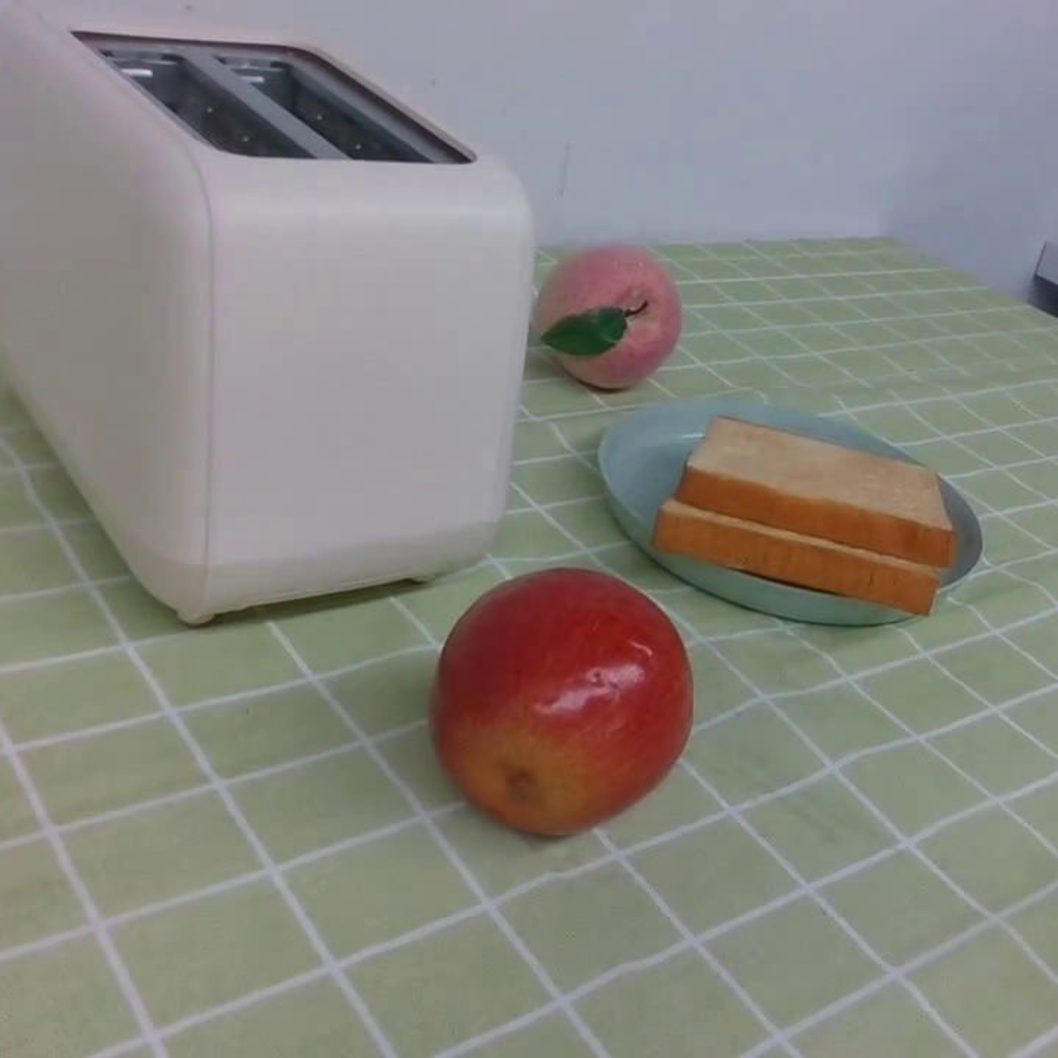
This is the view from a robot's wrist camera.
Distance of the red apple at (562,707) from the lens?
Around 37.8 cm.
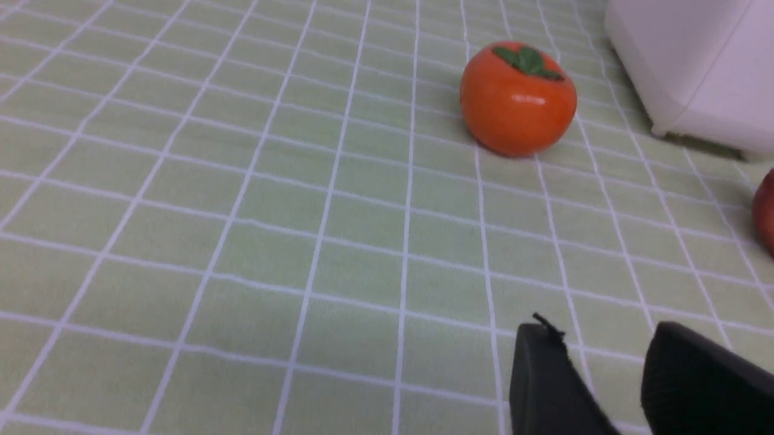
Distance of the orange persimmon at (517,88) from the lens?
Around 35.3 cm.
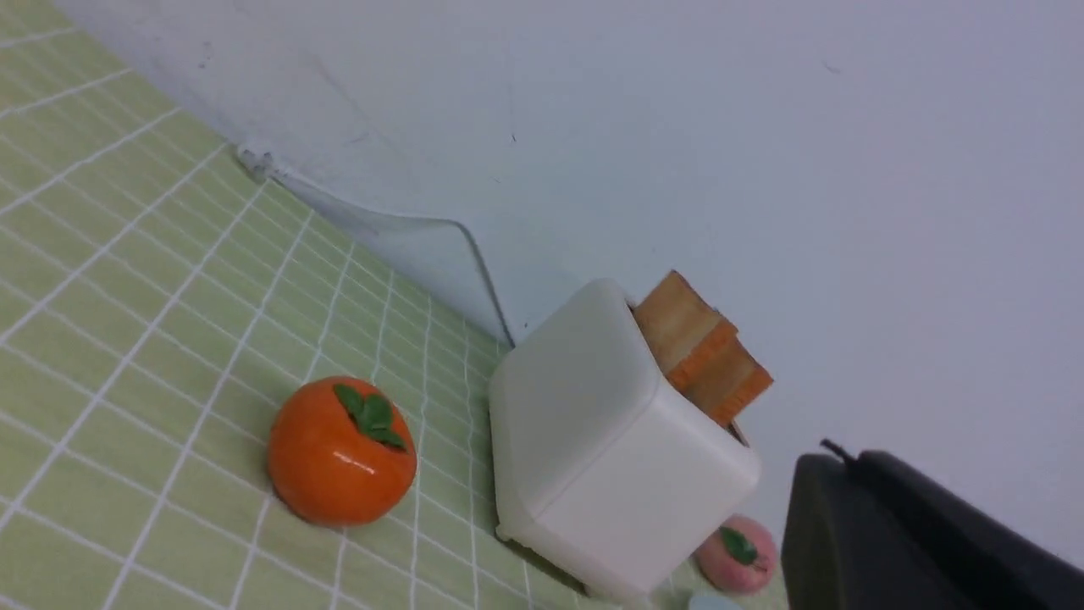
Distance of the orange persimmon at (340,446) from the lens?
Around 38.8 cm.
